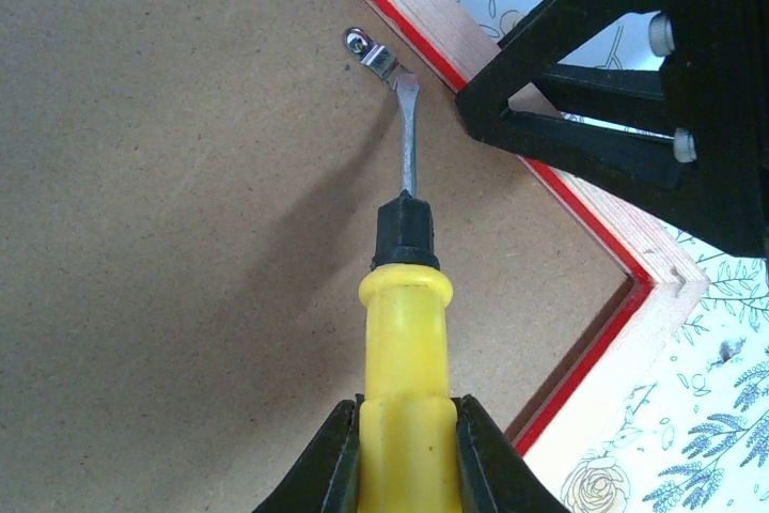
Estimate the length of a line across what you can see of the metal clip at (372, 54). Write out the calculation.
True size ≈ 1.9 cm
Edges: (345, 31), (398, 76)
Apparent size = √((398 − 345)² + (76 − 31)²) = 70 px
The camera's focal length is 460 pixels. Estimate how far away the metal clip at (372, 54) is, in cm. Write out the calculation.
Distance from the camera = focal length × true size / apparent size = 460 × 1.9 / 70 = 12.5 cm
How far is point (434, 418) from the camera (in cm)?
7.6
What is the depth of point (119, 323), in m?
0.118
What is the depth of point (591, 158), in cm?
10.8
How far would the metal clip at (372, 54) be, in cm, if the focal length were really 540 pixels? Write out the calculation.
Distance from the camera = focal length × true size / apparent size = 540 × 1.9 / 70 = 14.7 cm
